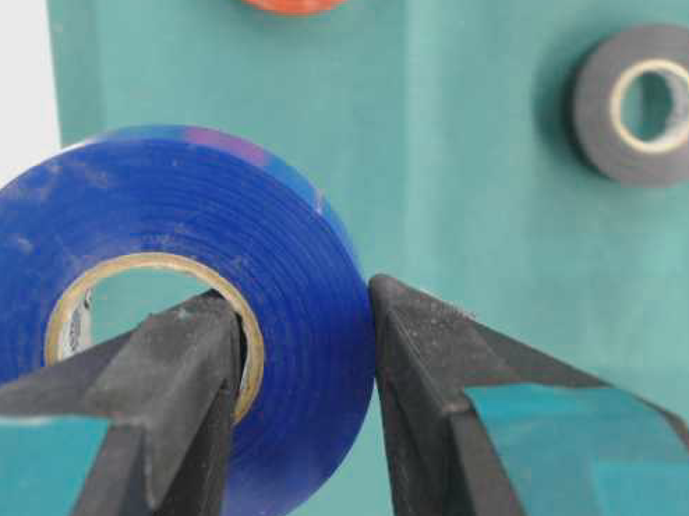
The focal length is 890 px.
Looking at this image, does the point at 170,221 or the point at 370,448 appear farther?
the point at 370,448

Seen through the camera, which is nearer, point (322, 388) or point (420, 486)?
point (420, 486)

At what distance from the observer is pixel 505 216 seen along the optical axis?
15.46 inches

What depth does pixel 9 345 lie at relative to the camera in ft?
0.473

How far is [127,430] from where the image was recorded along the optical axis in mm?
90

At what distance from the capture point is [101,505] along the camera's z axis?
0.077 m

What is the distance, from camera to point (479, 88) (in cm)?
38.2

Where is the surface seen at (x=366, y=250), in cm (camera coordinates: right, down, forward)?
(0.9, -0.3, 38.9)

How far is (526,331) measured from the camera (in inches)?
15.83

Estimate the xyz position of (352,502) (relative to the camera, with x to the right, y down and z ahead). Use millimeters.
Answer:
(4, 112, 406)

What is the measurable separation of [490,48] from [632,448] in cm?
31.3

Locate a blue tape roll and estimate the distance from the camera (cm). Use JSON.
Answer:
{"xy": [301, 320], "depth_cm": 14.9}

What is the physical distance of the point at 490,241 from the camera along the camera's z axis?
39.4 cm

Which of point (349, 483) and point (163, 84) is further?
point (349, 483)

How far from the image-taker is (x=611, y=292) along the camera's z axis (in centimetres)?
40.2

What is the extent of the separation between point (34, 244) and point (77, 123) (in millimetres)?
244

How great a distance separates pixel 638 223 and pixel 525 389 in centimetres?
31.9

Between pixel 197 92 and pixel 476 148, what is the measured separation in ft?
0.398
